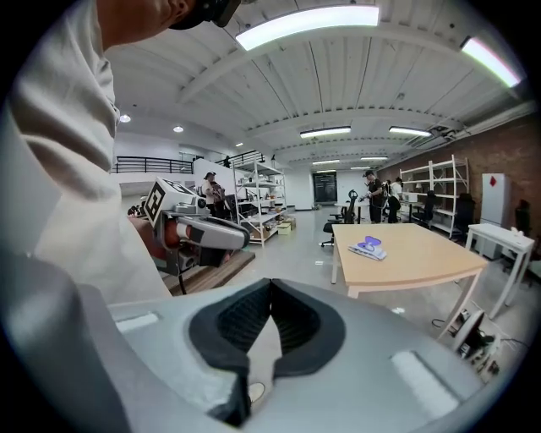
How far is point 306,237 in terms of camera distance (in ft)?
11.18

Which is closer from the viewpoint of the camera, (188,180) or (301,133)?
(301,133)

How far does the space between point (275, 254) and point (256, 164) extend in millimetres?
1946

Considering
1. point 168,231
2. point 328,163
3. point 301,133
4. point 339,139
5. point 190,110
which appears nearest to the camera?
point 168,231

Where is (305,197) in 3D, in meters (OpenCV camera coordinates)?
(1.648, -0.911, 6.130)

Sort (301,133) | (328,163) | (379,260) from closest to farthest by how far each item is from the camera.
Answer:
(379,260) < (301,133) < (328,163)

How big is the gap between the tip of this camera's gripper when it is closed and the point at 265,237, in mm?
2934

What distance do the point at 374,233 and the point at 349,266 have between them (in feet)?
2.12

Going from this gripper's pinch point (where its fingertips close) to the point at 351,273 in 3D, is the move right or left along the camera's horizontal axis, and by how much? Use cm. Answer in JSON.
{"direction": "right", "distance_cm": 39.1}

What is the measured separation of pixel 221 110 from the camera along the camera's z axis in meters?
2.02

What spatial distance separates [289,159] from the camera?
5.56 meters

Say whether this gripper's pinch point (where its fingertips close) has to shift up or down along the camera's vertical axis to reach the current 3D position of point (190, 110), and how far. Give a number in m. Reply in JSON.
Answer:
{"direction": "up", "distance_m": 2.020}

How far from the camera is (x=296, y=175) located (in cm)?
594.5

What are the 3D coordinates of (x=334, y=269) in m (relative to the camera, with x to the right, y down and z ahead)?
(0.819, 0.703, 1.513)

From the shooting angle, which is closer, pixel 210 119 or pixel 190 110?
pixel 190 110

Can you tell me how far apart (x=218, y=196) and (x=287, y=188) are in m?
3.41

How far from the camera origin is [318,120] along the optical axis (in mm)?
2415

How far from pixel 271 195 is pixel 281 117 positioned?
209.4 centimetres

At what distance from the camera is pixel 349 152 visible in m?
4.98

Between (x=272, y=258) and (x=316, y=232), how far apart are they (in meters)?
1.96

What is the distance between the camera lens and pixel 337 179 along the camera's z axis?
571.8 cm

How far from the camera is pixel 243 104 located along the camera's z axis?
77.83 inches

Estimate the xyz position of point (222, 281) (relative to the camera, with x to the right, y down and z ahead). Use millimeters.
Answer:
(-698, 924, 1628)

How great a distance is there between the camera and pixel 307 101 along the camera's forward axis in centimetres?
199.4

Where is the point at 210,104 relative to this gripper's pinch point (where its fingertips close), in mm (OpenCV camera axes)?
(-1124, -2118, 1671)

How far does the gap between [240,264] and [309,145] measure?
4.70 meters

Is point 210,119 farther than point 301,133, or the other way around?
point 301,133
